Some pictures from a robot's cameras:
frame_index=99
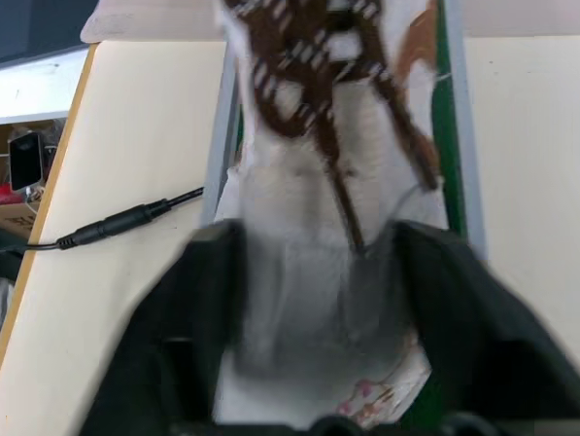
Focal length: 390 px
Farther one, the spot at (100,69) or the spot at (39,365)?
The spot at (100,69).
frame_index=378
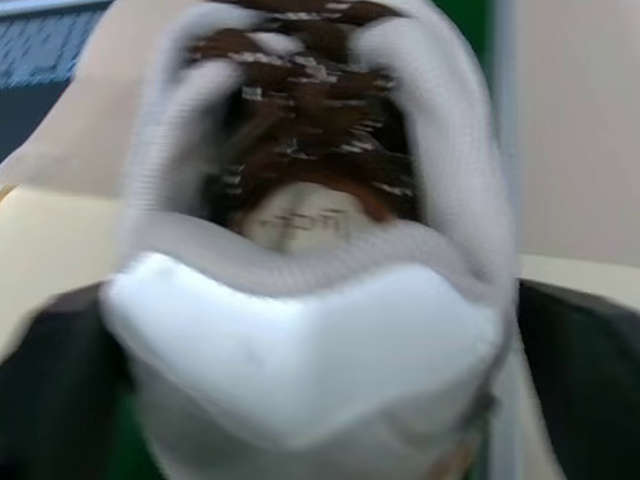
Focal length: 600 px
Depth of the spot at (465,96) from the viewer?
About 0.096 m.
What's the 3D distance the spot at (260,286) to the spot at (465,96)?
About 0.049 m.
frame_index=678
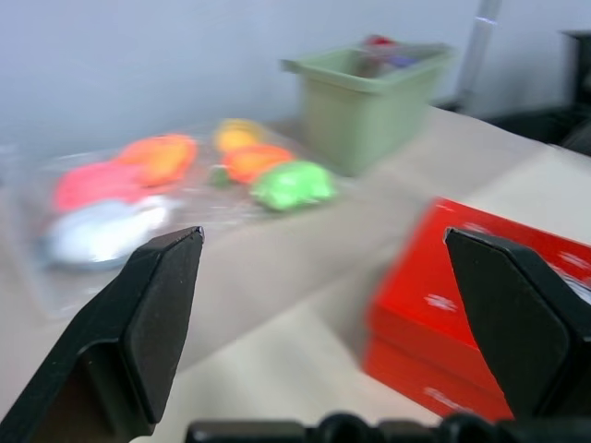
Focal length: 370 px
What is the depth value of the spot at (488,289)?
About 0.082 m.
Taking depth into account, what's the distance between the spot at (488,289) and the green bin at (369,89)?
About 0.392 m.
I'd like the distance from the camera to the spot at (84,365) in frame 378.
About 0.070 m.
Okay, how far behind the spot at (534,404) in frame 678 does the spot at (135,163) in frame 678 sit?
About 0.399 m.
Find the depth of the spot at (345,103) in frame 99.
About 0.082 m.
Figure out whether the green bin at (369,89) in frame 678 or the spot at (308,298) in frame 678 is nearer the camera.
The spot at (308,298) in frame 678.
